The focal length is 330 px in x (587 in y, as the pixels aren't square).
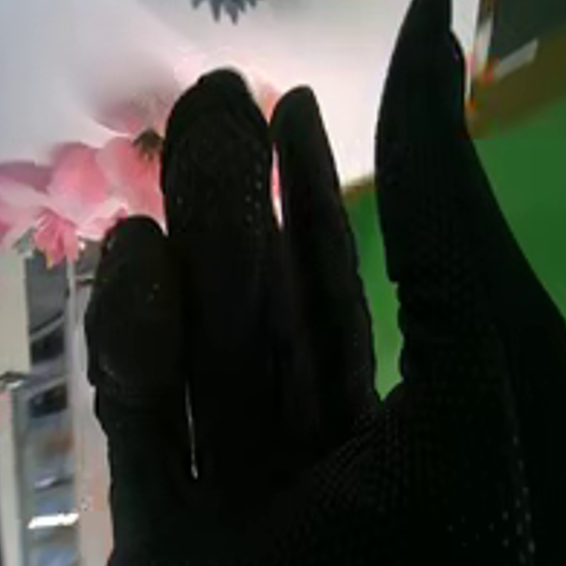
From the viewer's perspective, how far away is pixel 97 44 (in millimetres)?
133

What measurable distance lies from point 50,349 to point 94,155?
4.082 metres

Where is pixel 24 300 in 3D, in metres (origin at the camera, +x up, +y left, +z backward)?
(-0.057, 1.499, -1.828)

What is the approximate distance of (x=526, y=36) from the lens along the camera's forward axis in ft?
0.724

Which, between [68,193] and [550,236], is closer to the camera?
[68,193]

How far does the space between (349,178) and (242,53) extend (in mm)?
191

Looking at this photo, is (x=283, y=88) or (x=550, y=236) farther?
(x=550, y=236)

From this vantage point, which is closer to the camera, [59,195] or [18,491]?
[59,195]

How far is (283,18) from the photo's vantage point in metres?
0.152

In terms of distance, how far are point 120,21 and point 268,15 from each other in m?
0.063

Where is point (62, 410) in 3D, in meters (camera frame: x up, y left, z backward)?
(-0.776, 2.383, -3.431)

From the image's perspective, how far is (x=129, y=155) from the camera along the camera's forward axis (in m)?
0.162

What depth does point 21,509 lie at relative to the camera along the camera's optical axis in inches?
141.02

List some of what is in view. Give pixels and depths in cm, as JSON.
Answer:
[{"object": "pink flowers", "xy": [56, 198], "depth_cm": 18.4}]

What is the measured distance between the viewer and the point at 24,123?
15.4 centimetres

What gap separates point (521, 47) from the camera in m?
0.231

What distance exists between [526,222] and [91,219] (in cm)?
41.8

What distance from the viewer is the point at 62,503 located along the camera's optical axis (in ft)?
11.208
